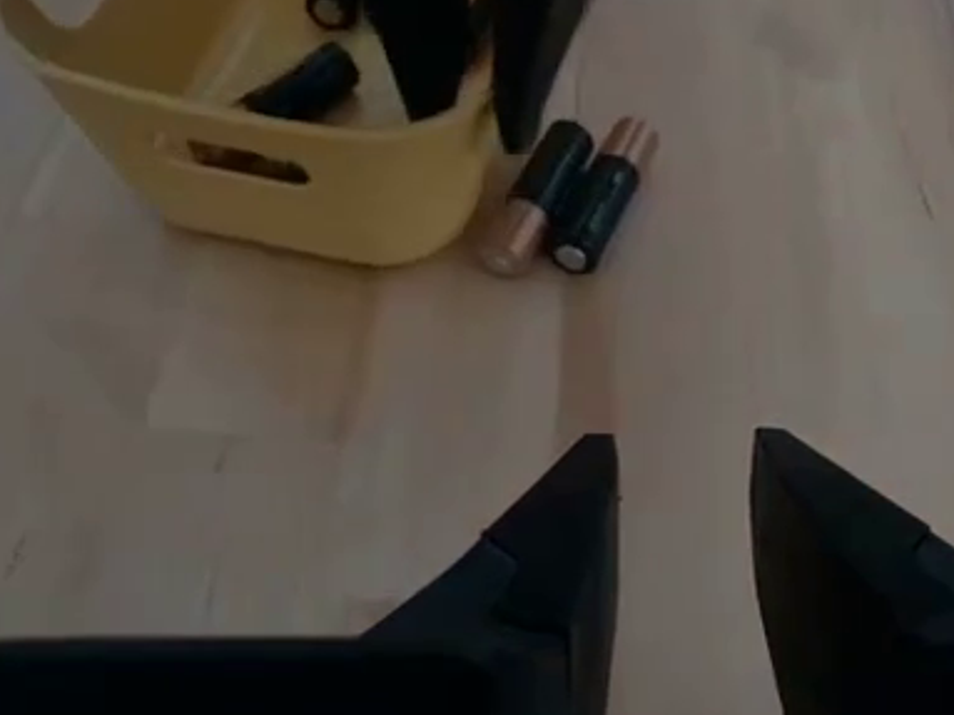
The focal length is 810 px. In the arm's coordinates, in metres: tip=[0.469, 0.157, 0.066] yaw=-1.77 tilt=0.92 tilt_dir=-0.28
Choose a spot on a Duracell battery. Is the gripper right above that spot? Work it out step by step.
Duracell battery: pixel (536, 200)
Going straight down, the gripper lands at: (606, 597)
Gap right in the picture ~ -0.018 m
Gap up in the picture ~ 0.096 m
Picture right, in the arm's axes = (cos(yaw), sin(yaw)) = (cos(-1.77), sin(-1.77)) = (-0.198, -0.980)
Picture up, in the arm's axes = (-sin(yaw), cos(yaw)) = (0.980, -0.198)
Move = gap right * picture right + gap up * picture up = -0.018 * (-0.198, -0.980) + 0.096 * (0.980, -0.198) = (0.098, -0.001) m
Goal = tip + move = (0.469, 0.157) + (0.098, -0.001) = (0.567, 0.156) m
Distance to move = sqrt(0.098**2 + (-0.001)**2) = 0.098 m
Lined up (within 0.02 m)? 0.098 >= 0.02, so no
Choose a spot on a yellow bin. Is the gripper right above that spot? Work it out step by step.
Yellow bin: pixel (198, 28)
Going straight down, the gripper lands at: (606, 597)
Gap right in the picture ~ -0.116 m
Gap up in the picture ~ 0.149 m
Picture right, in the arm's axes = (cos(yaw), sin(yaw)) = (cos(-1.77), sin(-1.77)) = (-0.198, -0.980)
Picture up, in the arm's axes = (-sin(yaw), cos(yaw)) = (0.980, -0.198)
Move = gap right * picture right + gap up * picture up = -0.116 * (-0.198, -0.980) + 0.149 * (0.980, -0.198) = (0.169, 0.084) m
Goal = tip + move = (0.469, 0.157) + (0.169, 0.084) = (0.638, 0.241) m
Distance to move = sqrt(0.169**2 + 0.084**2) = 0.189 m
Lined up (within 0.02 m)? 0.189 >= 0.02, so no
